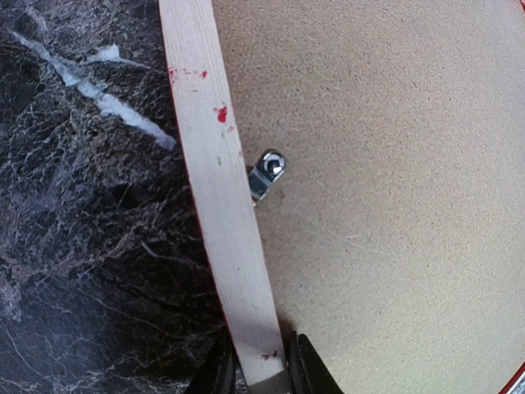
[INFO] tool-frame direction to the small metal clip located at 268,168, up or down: up
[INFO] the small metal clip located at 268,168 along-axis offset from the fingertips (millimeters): 25
